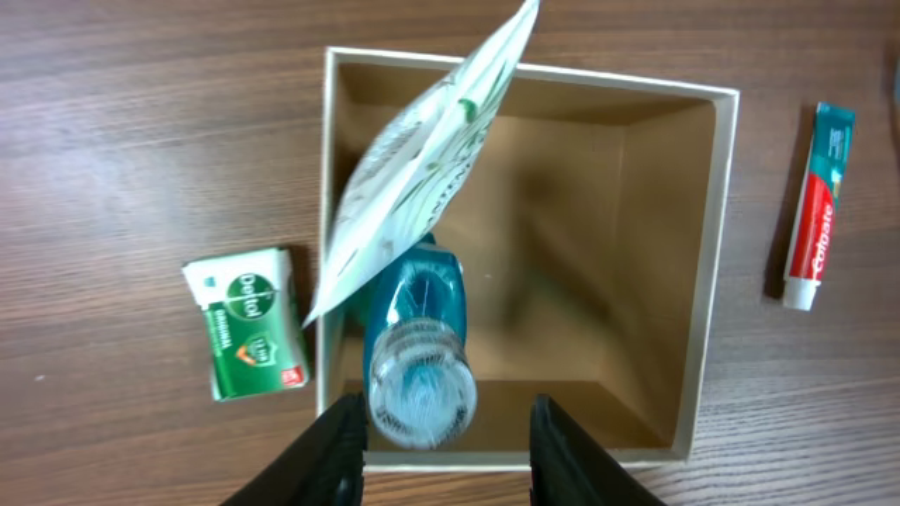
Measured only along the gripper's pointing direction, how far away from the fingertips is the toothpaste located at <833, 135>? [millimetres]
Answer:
246 millimetres
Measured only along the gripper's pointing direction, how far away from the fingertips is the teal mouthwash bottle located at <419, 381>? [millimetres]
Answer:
28 millimetres
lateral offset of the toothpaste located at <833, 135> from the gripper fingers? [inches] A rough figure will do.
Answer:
Right: 10 inches
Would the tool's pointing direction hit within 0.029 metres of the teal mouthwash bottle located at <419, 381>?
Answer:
Yes
